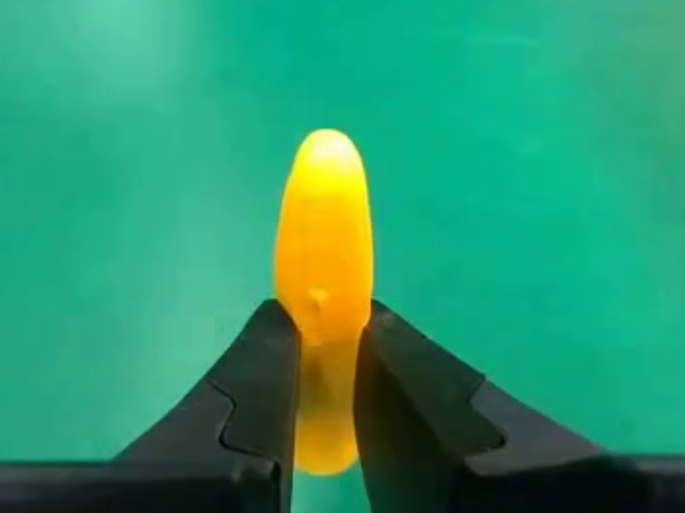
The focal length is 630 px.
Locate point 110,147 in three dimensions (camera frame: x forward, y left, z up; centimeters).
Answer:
(21.8, 8.3, 3.9)

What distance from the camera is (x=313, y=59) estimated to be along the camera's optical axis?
0.756ft

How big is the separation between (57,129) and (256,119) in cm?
7.4

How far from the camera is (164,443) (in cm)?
6.1

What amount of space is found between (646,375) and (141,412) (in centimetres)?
14.3

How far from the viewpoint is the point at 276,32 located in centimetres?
23.6

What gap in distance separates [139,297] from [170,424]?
0.455 feet

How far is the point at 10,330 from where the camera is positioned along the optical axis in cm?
19.2

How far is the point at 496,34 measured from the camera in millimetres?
233

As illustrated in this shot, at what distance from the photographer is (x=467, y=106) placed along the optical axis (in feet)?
0.727

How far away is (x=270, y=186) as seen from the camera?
211 mm

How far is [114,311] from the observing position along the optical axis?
19.4 cm

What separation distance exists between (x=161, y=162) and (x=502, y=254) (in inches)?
4.59

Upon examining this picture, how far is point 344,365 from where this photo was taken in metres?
0.098

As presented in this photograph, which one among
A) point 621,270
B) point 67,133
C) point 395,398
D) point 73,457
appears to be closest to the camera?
point 395,398

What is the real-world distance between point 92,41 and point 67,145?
4.8 cm

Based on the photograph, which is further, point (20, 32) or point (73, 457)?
point (20, 32)

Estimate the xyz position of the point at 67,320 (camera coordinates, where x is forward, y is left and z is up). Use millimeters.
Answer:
(193, 87, -20)

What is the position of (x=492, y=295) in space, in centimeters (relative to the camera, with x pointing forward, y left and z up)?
(19.5, -4.4, -1.1)

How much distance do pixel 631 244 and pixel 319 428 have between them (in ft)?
0.451

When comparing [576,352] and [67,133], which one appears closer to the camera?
[576,352]

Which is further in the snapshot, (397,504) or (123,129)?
(123,129)

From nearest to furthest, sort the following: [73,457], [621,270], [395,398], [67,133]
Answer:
1. [395,398]
2. [73,457]
3. [621,270]
4. [67,133]
